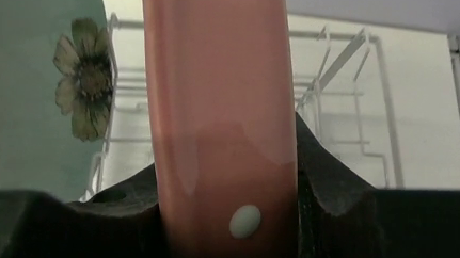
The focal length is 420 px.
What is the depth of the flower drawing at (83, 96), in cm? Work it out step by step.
Physical size ≈ 9.6 cm
Opposite edges: (80, 19), (86, 140)
Size in the image = √((86 - 80)² + (140 - 19)²) = 121 px
Depth = focal length × physical size / size in the image = 420 × 9.6 / 121 = 33.3 cm
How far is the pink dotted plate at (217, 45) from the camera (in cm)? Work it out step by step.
Physical size ≈ 2.7 cm
Opposite edges: (148, 72), (289, 62)
Size in the image = √((289 - 148)² + (72 - 62)²) = 141 px
Depth = focal length × physical size / size in the image = 420 × 2.7 / 141 = 8.0 cm
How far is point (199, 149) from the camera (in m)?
0.075
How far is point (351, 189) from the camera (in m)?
0.079
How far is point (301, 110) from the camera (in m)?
0.584
